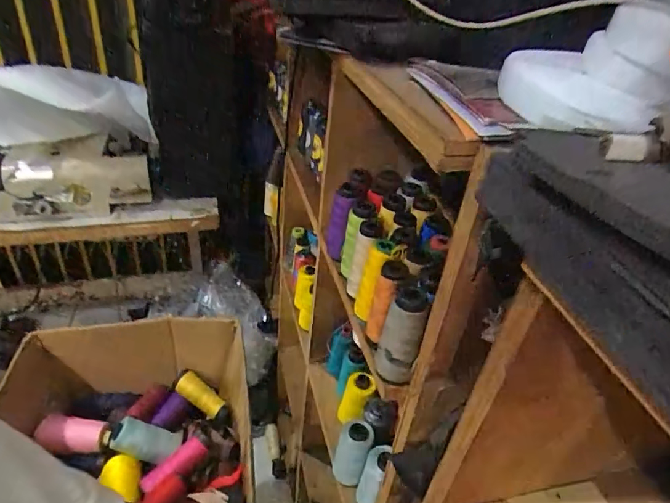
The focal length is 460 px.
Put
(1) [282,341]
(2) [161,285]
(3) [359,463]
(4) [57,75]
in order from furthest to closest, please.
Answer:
(2) [161,285]
(1) [282,341]
(4) [57,75]
(3) [359,463]

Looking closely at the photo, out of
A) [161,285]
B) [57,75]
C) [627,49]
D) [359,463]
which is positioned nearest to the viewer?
[627,49]

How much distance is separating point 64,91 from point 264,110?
0.477 m

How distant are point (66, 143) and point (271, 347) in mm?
781

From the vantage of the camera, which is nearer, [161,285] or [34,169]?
[34,169]

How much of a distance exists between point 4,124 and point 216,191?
23.57 inches

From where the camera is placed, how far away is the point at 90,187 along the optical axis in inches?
46.74

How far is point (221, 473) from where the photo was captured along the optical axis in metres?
0.755

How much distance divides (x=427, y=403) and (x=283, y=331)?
94.3 cm

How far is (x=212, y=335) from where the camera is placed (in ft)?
2.766

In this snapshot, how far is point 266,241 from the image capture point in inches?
60.63

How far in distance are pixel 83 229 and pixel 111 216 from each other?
0.073 metres

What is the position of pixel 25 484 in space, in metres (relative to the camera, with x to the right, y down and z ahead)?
(-0.154, 0.116, 0.228)

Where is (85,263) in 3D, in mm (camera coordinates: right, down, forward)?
(-1000, 48, 1832)

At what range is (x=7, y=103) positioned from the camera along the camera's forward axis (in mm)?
1113

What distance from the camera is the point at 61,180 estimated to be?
1168 mm

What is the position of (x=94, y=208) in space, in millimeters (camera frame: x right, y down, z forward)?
(-627, -113, 1192)

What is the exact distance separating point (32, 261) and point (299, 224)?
1.268m

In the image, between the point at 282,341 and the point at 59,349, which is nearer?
the point at 59,349

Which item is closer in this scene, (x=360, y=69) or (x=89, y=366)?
(x=360, y=69)

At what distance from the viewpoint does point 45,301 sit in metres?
1.716

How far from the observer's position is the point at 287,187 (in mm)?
1166

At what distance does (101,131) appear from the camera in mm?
1166
